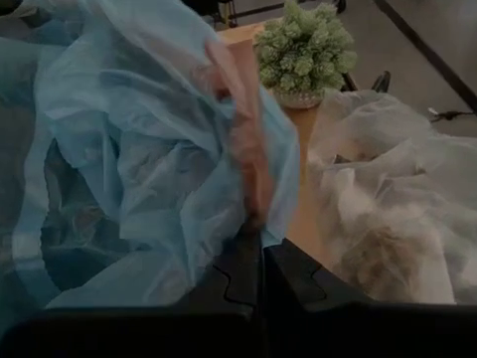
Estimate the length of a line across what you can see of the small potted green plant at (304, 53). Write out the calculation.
Actual size ~ 12.6 cm
Endpoints: (275, 19), (335, 89)
Size in the image = sqrt((335 - 275)**2 + (89 - 19)**2) = 92 px
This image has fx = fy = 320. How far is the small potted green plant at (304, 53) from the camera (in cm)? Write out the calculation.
Distance = focal length * actual size / size in the image = 320 * 12.6 / 92 = 43.8 cm
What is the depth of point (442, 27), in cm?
200.7
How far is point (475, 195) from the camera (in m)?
0.299
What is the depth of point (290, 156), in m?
0.106
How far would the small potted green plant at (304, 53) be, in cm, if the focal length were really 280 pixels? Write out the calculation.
Distance = focal length * actual size / size in the image = 280 * 12.6 / 92 = 38.3 cm
